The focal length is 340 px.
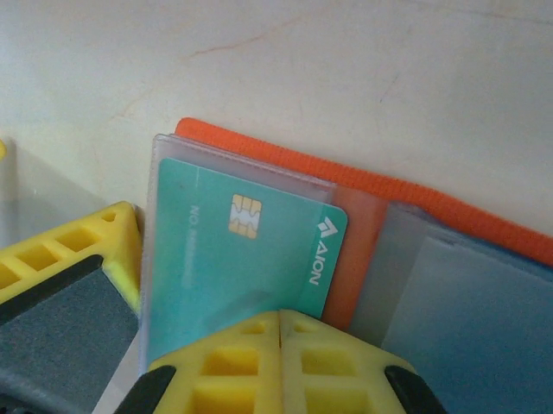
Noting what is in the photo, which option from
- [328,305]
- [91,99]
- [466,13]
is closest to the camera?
[466,13]

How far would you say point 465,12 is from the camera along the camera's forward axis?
0.065 m

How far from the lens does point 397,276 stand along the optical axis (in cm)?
7.6

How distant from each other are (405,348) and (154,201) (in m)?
0.079

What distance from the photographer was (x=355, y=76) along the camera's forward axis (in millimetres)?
78

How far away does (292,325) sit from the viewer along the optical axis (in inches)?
3.23

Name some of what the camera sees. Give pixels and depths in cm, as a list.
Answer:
- card holder (363, 183): 8.0 cm

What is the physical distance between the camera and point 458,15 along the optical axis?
6.6 cm

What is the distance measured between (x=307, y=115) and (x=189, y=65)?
42 millimetres

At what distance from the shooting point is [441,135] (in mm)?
72

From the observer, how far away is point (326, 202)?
82mm

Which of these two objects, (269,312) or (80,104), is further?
(80,104)

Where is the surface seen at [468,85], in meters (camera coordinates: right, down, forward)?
(0.039, -0.024, 0.067)

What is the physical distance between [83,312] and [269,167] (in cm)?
6.5

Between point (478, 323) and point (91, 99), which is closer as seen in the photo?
point (478, 323)

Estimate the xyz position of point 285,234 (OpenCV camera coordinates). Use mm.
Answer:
(3, 7, 87)

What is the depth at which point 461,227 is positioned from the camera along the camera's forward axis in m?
0.072

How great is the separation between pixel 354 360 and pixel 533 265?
0.039 m
